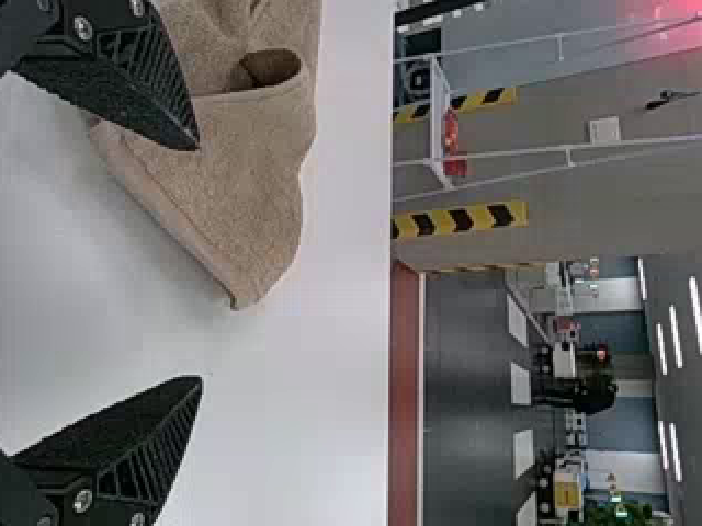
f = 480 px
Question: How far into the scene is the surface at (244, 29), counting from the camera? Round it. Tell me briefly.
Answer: I'd say 0.3 meters.

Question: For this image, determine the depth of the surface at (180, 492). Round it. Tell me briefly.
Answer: Looks like 0.3 meters.

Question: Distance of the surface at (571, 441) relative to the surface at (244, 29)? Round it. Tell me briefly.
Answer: About 12.6 meters.

